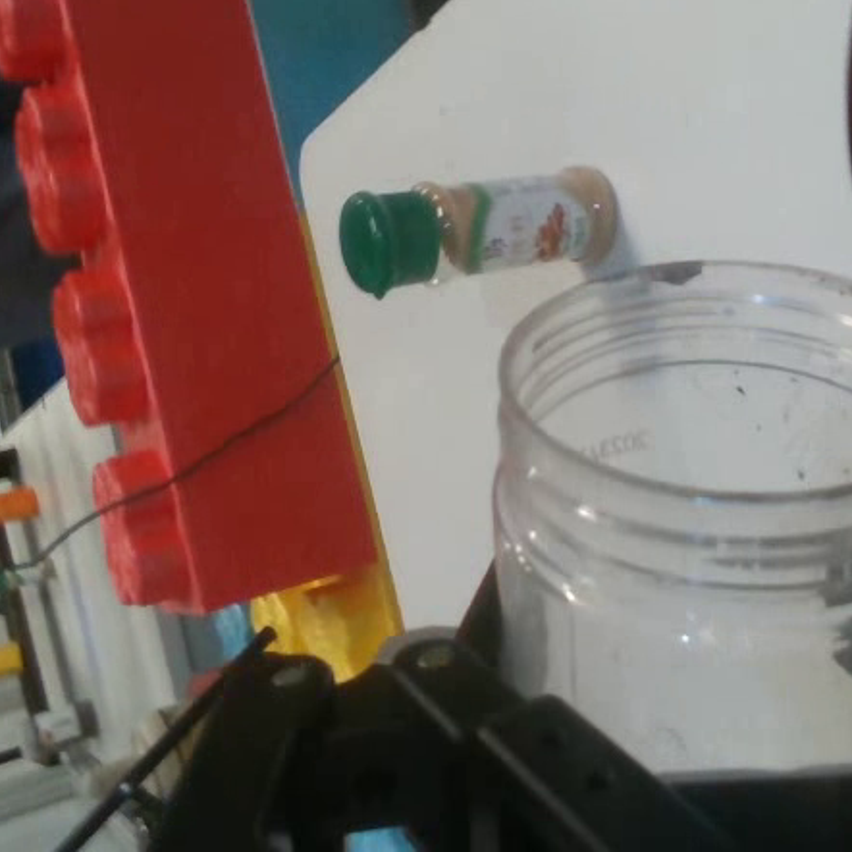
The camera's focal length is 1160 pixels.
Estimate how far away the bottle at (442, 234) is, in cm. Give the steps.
True size ≈ 10.6 cm
Edges: (341, 248), (618, 211)
Size in pixels = √((618 - 341)² + (248 - 211)²) = 279 px
Distance from the camera = focal length × true size / size in pixels = 1160 × 10.6 / 279 = 44.1 cm
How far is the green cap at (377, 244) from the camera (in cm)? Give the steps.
True size ≈ 3.6 cm
Edges: (342, 244), (440, 244)
Size in pixels = 440 - 342 = 98 px
Distance from the camera = focal length × true size / size in pixels = 1160 × 3.6 / 98 = 42.6 cm
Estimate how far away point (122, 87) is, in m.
0.914
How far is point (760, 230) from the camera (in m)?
0.378
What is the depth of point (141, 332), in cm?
89.1
